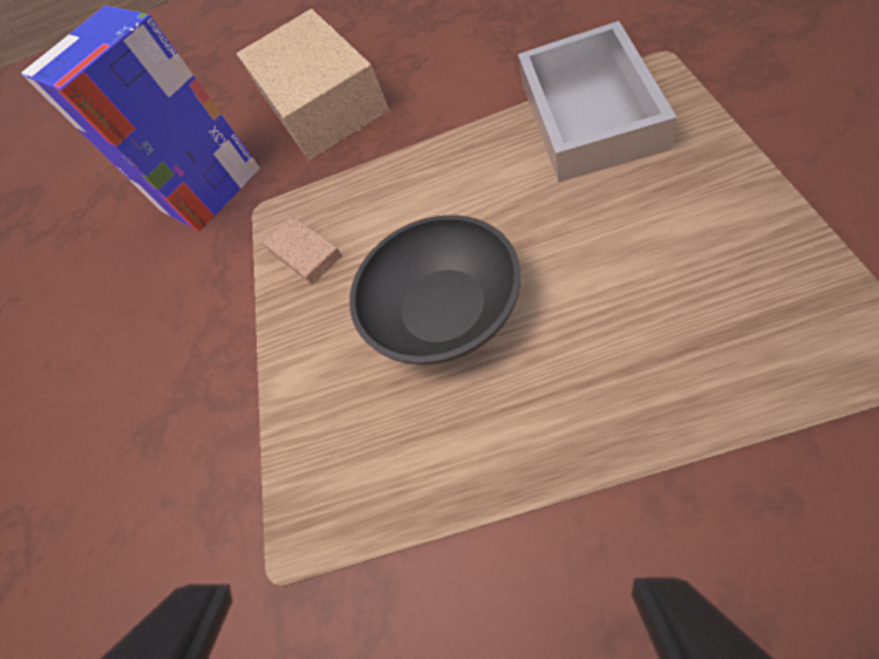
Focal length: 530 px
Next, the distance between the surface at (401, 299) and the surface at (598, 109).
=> 18.5 cm
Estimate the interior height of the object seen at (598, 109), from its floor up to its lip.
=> 1.8 cm
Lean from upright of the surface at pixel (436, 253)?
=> 53 deg
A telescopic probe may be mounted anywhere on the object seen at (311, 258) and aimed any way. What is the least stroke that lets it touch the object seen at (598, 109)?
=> 14.8 cm
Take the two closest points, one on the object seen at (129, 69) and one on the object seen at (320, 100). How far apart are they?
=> 3.6 cm
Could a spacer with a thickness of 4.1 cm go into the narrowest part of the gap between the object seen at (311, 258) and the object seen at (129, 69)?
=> yes
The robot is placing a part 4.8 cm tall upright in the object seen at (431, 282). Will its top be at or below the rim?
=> no
